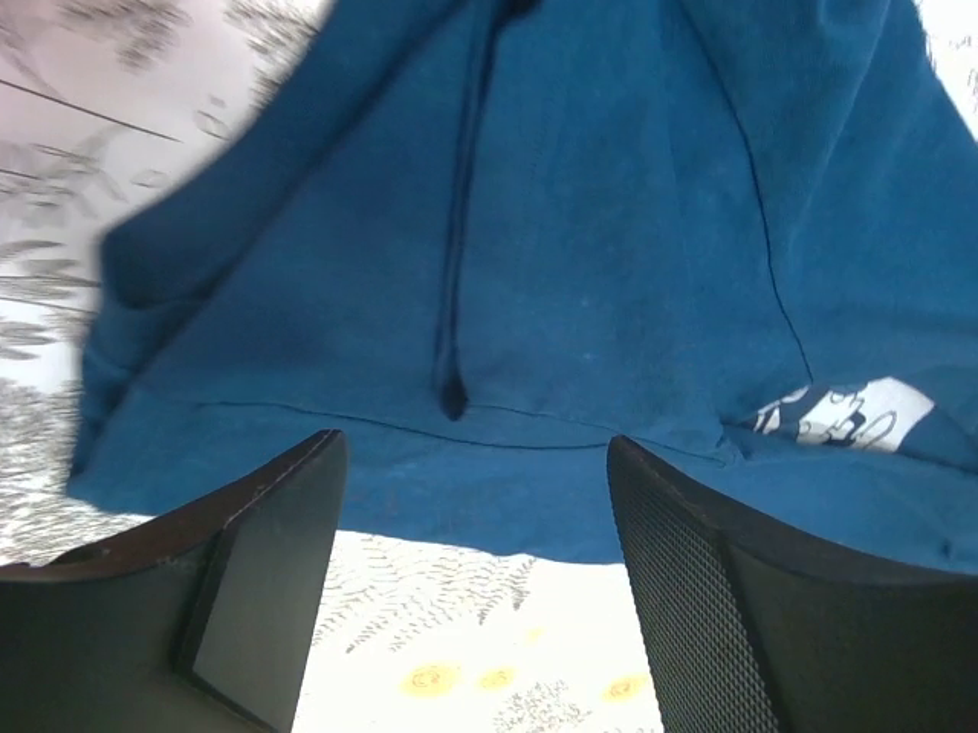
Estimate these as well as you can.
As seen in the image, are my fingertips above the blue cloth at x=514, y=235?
no
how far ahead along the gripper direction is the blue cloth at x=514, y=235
0.061m
